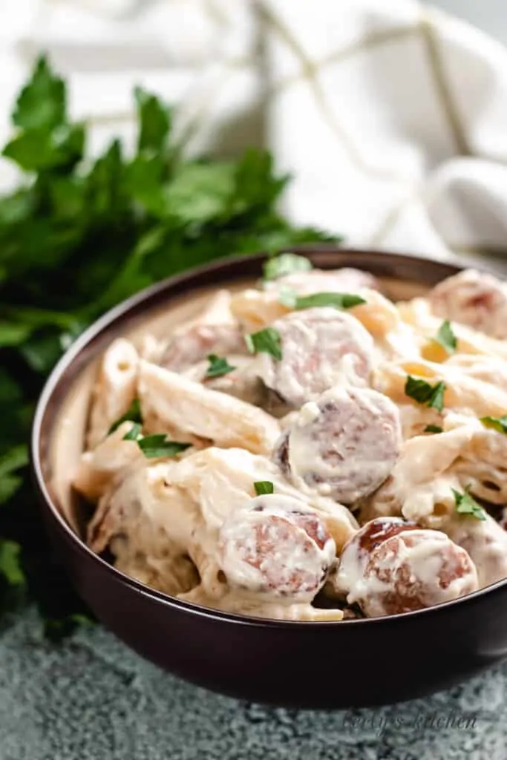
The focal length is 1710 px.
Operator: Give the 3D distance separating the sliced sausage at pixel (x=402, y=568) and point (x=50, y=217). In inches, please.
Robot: Approximately 10.2 inches.
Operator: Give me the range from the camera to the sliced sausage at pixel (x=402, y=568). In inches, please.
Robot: Approximately 17.7 inches.
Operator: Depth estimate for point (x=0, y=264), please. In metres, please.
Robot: Approximately 0.643 metres.
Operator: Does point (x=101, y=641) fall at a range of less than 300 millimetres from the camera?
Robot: No.
